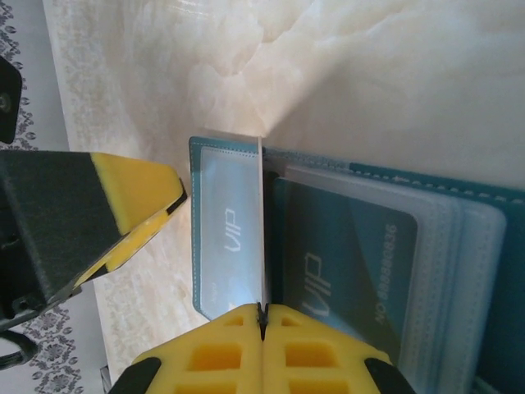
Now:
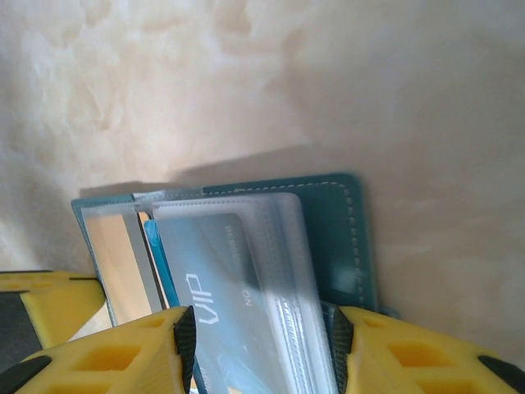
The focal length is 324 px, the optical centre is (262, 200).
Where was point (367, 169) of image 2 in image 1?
out of view
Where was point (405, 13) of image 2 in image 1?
out of view
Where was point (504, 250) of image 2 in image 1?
out of view
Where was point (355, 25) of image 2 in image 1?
out of view
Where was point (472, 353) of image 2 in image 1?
on the gripper
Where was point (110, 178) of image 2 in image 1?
hidden
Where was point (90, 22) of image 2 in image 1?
[268, 40]
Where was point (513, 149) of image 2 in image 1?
out of view
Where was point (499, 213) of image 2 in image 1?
out of view
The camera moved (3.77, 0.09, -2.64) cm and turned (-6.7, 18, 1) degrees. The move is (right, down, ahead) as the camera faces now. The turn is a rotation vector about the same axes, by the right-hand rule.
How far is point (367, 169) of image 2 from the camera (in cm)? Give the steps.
In image 1: out of view, so can't triangulate
Estimated depth ≈ 8.8 cm
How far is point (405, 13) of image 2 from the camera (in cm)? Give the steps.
In image 1: out of view, so can't triangulate
Estimated depth ≈ 7.4 cm
